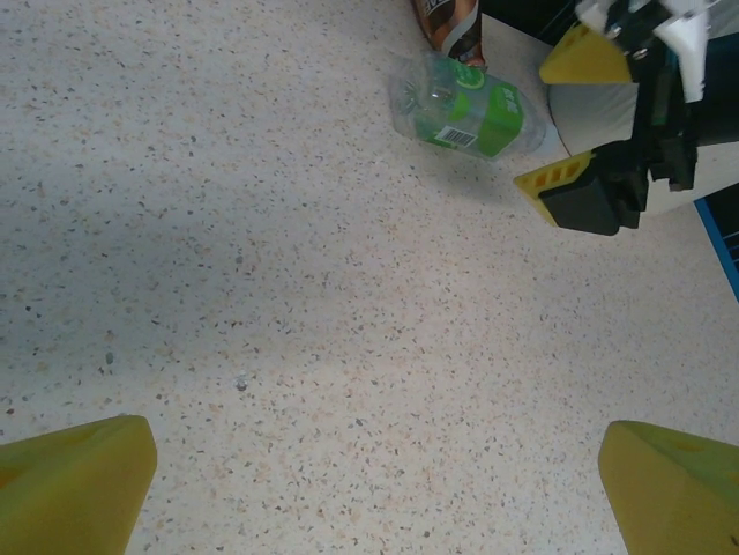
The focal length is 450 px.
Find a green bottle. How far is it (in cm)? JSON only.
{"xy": [467, 110], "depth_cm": 34.8}
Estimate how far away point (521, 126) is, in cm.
37.5
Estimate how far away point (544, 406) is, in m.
0.338
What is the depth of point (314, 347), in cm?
26.5
